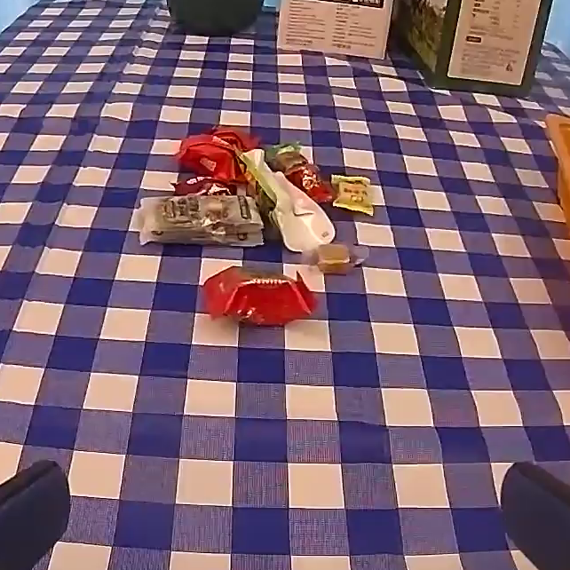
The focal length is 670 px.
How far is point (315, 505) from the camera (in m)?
0.322
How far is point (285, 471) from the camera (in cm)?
33.6
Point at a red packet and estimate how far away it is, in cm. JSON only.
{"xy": [251, 295], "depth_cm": 40.1}
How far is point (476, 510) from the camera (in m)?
0.326
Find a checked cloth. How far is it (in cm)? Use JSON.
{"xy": [301, 483], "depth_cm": 33.1}
